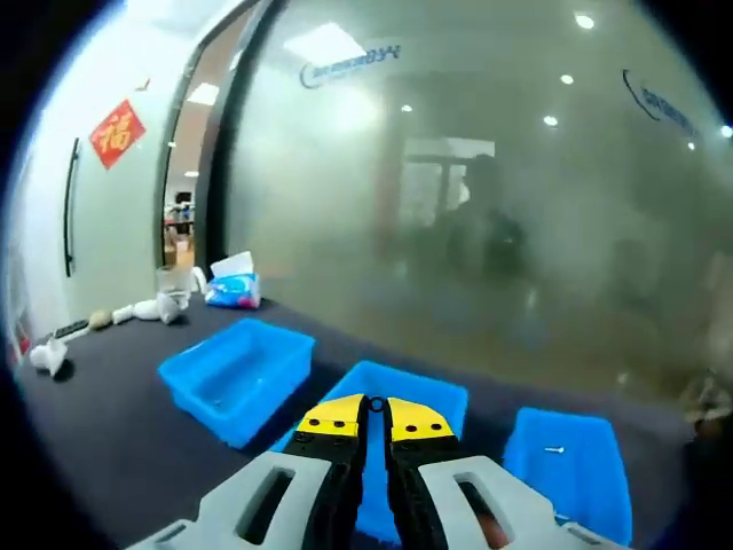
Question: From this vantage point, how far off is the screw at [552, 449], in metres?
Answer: 0.160 metres or so.

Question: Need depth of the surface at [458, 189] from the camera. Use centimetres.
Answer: About 30.3 centimetres from the camera.

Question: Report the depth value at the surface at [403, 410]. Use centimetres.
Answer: Roughly 9.1 centimetres from the viewpoint.

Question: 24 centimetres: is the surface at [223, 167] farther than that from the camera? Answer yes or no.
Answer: Yes.

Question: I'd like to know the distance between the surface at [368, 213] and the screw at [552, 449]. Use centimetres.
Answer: They're about 41.4 centimetres apart.

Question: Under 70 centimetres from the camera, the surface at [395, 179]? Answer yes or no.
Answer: Yes.

